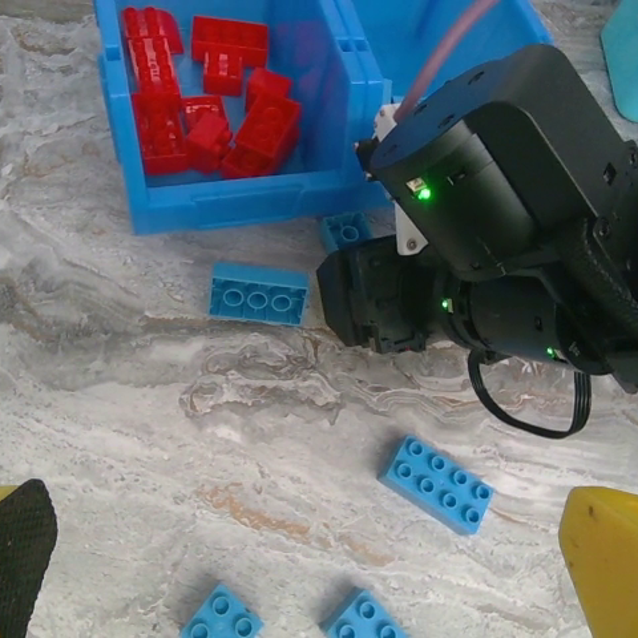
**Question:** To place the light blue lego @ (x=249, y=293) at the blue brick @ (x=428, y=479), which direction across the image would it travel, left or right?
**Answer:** right

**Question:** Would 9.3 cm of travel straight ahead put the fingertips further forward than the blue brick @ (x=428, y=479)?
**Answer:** No.

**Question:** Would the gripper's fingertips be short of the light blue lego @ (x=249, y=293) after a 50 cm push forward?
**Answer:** No.

